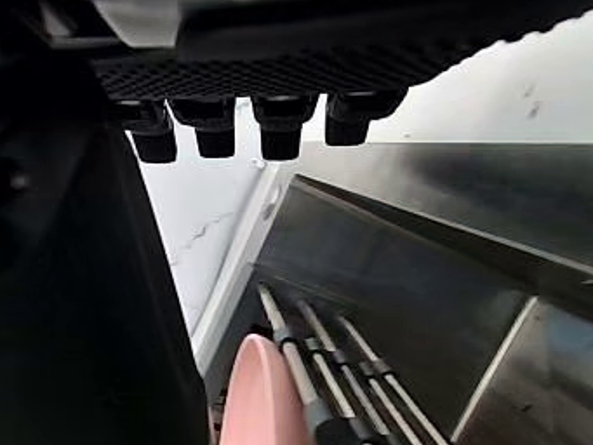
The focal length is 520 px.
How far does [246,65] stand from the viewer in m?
0.069

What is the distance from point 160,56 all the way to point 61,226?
1.04 inches

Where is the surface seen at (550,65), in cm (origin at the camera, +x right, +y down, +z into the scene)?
(8.4, -5.2, 18.5)

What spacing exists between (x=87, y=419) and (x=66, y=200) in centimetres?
2.5

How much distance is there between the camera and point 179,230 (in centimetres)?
50.6

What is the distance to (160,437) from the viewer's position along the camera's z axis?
66mm

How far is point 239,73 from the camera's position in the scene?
2.84 inches

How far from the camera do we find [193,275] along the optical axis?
0.514 metres

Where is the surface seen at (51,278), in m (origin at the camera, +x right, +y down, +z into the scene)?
(-0.025, 0.006, 0.051)

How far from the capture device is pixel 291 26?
0.194 feet

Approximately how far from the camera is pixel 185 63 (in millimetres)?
67

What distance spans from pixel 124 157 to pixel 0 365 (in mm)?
30

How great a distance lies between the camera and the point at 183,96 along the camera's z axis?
8.1 centimetres

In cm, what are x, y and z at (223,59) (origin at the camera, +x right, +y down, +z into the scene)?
(-0.9, -2.1, 6.7)

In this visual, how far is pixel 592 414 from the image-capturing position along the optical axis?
0.537 feet

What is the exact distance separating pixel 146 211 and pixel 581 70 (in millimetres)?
150

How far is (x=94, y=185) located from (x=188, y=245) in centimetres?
46.2

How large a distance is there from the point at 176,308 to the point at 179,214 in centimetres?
44.3
